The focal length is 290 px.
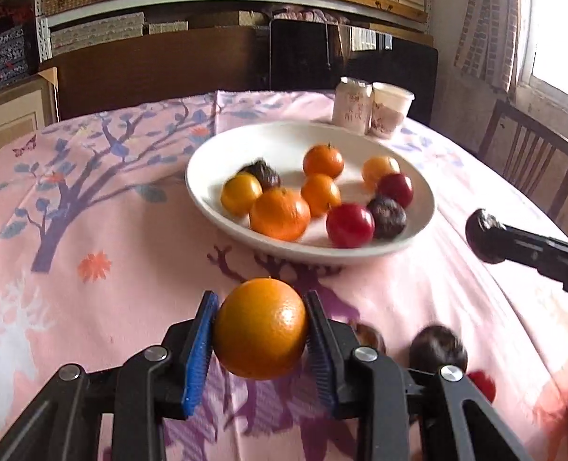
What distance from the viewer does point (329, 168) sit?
0.30 m

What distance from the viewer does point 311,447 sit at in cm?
12.8

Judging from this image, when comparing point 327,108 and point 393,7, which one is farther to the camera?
point 393,7

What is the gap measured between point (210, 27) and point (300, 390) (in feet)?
4.33

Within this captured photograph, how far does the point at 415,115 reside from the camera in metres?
1.39

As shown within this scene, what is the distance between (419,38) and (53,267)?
176.1 cm

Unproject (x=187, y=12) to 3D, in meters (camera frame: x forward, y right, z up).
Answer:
(0.954, -0.399, 0.953)

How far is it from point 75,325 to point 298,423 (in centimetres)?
16.5

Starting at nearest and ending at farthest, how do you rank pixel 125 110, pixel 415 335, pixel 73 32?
pixel 415 335 → pixel 125 110 → pixel 73 32

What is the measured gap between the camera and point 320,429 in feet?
0.45

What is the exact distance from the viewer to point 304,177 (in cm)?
32.8

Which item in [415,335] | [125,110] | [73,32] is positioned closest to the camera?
[415,335]

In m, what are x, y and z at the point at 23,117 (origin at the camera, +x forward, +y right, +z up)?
(0.709, -0.982, 0.436)

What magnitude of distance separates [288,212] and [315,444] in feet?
0.52

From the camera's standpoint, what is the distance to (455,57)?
45.47 inches

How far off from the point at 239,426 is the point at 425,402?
0.364 feet

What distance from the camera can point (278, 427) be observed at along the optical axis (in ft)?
0.45

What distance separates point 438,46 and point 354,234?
1.67 metres

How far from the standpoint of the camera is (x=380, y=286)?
225mm

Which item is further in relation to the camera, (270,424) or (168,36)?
(168,36)

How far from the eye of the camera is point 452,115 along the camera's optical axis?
135.2cm

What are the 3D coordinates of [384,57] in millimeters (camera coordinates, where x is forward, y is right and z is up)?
(1162, 502, 825)

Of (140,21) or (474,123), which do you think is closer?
(140,21)
